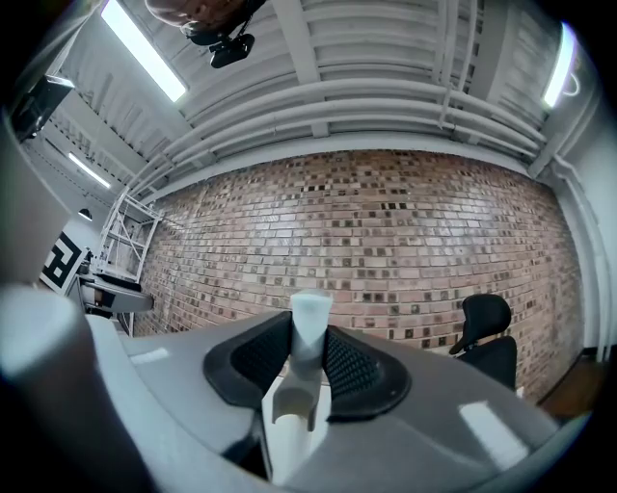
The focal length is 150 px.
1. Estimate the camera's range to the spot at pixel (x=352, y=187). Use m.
0.921 m
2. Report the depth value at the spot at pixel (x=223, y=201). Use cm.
117.0 cm
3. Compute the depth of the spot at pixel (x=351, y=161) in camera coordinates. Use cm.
101.6 cm
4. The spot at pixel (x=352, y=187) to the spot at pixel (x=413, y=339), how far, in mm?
949 mm
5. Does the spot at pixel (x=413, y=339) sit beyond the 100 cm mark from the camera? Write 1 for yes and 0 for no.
0
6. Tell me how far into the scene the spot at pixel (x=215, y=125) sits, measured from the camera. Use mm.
1260 mm
